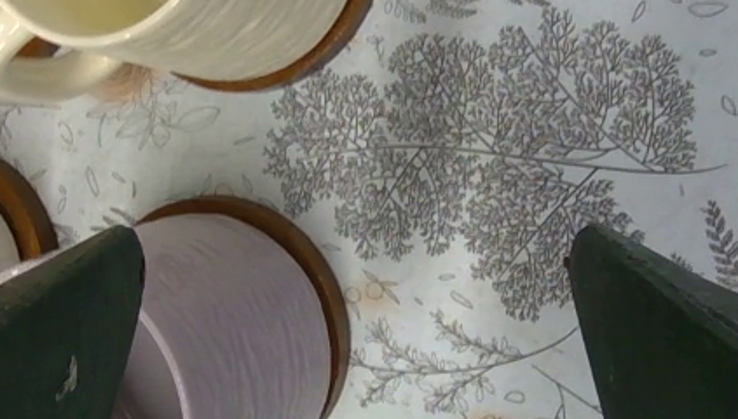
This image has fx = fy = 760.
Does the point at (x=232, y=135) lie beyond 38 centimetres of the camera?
No

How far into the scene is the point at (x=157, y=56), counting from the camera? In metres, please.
Maybe 0.213 metres.

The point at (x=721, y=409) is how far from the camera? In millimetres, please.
Looks like 90 millimetres.

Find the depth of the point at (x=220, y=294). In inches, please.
The depth is 9.2 inches.

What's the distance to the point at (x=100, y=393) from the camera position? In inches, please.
About 5.0 inches.

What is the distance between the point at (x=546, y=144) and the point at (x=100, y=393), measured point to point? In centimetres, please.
That's roughly 17.9 centimetres.

